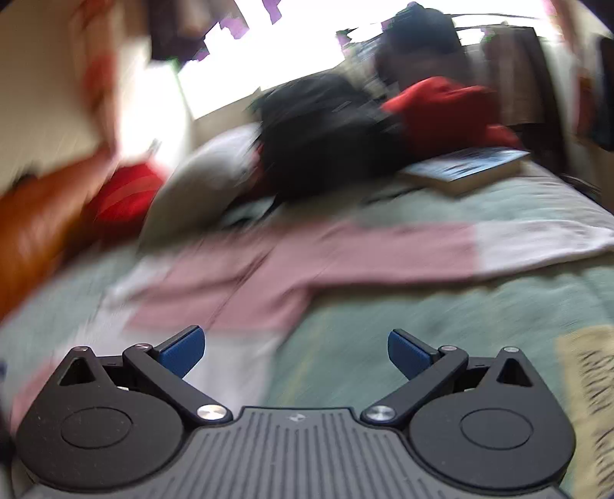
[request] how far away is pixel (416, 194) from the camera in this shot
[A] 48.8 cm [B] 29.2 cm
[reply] [A] 48.8 cm
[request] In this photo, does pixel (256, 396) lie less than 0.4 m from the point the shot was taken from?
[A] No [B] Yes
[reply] [B] Yes
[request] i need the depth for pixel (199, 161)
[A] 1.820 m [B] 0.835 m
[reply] [B] 0.835 m
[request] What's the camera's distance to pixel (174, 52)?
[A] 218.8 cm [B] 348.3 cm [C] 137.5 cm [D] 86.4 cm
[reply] [C] 137.5 cm
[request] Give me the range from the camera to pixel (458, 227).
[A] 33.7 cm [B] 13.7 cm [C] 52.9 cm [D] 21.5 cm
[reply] [A] 33.7 cm
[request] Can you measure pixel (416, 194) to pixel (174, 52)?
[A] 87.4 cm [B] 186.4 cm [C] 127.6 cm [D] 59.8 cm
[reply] [B] 186.4 cm
